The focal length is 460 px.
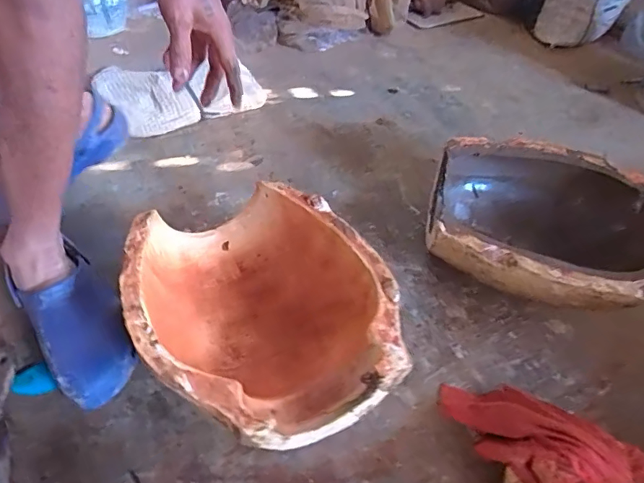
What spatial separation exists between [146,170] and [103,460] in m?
0.501

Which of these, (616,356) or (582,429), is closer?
(582,429)

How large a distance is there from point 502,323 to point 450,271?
10.9 centimetres

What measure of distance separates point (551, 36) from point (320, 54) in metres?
0.719

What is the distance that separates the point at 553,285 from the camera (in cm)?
59.0

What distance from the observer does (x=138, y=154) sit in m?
0.848

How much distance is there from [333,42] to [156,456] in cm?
105.6

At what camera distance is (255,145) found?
0.924 m

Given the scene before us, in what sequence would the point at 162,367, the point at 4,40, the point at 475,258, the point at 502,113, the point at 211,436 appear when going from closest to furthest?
the point at 4,40 < the point at 162,367 < the point at 211,436 < the point at 475,258 < the point at 502,113

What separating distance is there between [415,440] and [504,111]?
774 mm

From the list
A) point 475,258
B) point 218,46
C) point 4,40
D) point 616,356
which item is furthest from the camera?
point 616,356

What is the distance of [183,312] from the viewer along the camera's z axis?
58.3cm

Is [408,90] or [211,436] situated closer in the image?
[211,436]

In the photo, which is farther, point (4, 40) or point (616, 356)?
point (616, 356)

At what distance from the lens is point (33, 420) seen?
52.1 centimetres

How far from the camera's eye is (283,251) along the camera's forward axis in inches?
25.89

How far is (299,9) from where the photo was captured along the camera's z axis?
1186mm

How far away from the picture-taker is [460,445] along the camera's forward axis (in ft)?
1.884

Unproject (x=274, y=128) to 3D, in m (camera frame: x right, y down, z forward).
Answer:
(-0.102, -0.241, 0.963)

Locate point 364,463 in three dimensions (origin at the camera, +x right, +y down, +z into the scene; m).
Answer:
(0.046, 0.252, 0.547)

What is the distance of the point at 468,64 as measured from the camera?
125.9 cm

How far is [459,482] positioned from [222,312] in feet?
1.128

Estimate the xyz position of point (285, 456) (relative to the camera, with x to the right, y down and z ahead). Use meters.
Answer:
(-0.043, 0.242, 0.536)
